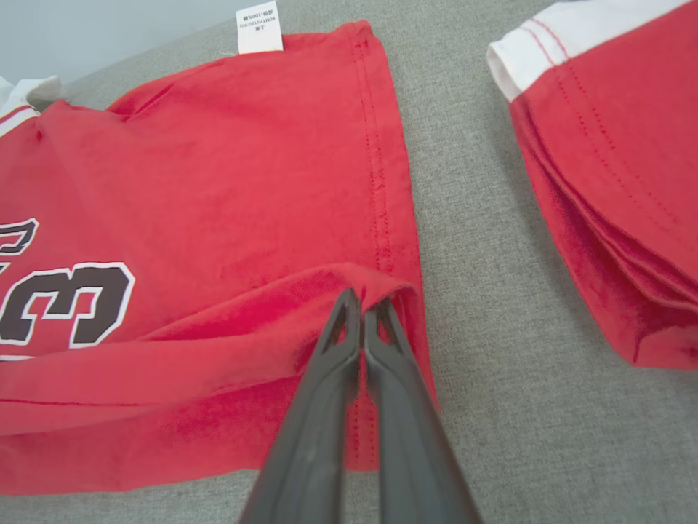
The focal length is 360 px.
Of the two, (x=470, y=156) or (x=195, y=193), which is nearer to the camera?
(x=470, y=156)

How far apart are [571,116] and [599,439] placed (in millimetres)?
105

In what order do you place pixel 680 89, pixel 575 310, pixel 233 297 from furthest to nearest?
pixel 233 297 > pixel 575 310 > pixel 680 89

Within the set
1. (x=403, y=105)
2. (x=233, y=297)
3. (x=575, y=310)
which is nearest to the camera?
(x=575, y=310)

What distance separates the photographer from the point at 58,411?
0.132 m

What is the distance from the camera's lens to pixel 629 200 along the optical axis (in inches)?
3.83

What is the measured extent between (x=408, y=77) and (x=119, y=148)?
0.542ft

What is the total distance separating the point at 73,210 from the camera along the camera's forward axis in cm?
21.0

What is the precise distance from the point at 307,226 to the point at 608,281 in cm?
11.6

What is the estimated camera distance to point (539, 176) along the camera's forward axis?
0.115 metres

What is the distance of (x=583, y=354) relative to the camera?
118mm

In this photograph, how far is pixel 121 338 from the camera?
0.165m

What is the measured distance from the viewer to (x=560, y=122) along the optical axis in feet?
0.348

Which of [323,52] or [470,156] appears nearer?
[470,156]

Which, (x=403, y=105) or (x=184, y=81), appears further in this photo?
(x=184, y=81)

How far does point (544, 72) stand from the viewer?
107 millimetres

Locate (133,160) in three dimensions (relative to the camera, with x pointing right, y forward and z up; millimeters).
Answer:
(-117, 200, 55)

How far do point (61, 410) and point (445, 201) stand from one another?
0.548ft

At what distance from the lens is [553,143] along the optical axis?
10.7 centimetres

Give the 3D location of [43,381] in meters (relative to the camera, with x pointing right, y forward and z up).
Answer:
(-0.113, 0.136, -0.044)

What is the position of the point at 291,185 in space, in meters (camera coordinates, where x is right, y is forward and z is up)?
(-0.027, 0.173, 0.036)

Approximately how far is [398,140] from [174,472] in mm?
168

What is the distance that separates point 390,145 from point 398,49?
0.249ft
